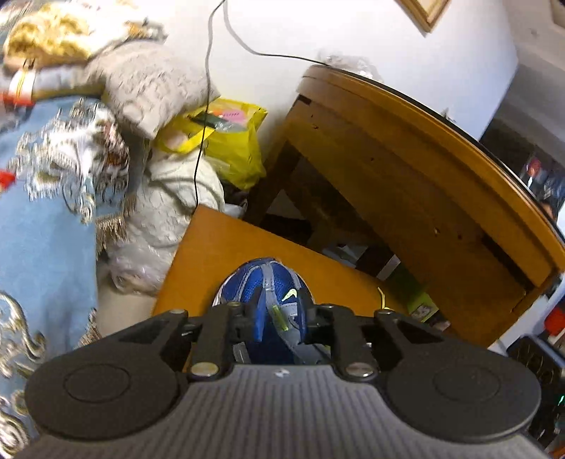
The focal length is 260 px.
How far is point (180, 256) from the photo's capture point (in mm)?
271

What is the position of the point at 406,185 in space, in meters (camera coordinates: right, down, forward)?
(0.218, -0.079, 0.425)

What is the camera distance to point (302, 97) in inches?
29.58

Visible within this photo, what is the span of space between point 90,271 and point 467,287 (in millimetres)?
486

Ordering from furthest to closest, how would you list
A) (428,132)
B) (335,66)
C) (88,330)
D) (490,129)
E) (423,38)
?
1. (490,129)
2. (423,38)
3. (335,66)
4. (428,132)
5. (88,330)

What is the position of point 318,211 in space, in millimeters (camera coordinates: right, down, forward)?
(111, -59, 826)

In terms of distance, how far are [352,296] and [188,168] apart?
46.2 centimetres

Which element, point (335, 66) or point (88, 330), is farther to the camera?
point (335, 66)

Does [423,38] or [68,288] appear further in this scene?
[423,38]

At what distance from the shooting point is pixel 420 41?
3.054 ft

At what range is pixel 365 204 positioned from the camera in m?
0.522

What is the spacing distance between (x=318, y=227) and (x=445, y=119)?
1.859ft

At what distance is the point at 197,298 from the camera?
24.0 cm

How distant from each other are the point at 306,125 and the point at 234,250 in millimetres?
504

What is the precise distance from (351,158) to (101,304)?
772 mm

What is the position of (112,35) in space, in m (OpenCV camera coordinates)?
(-0.276, -0.315, 0.266)

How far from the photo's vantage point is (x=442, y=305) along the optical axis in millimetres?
368

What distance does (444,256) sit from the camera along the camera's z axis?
1.207 feet

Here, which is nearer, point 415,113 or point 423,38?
point 415,113

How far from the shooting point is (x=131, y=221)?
0.612 metres

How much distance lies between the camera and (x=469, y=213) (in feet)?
0.931

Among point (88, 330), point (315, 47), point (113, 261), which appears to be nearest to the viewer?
point (88, 330)

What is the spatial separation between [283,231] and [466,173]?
3.527ft
